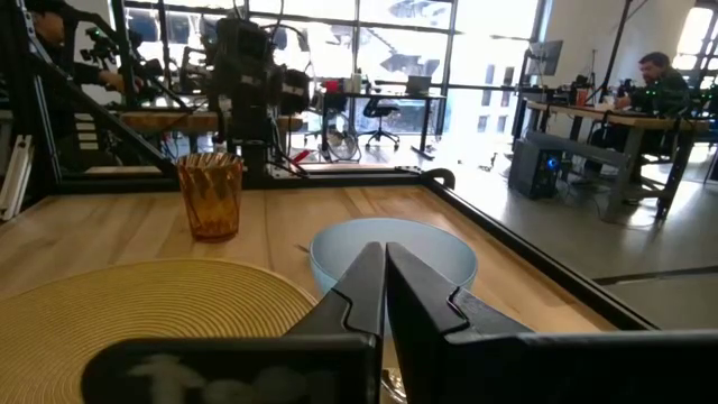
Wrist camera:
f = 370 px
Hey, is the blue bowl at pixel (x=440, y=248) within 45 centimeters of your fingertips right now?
Yes.
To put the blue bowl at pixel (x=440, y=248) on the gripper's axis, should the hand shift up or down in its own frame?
Down.
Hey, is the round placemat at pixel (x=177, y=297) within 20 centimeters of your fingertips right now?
No.
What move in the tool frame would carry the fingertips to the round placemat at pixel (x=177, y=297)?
19.9 centimeters left / 17.7 centimeters down / 23.0 centimeters forward.
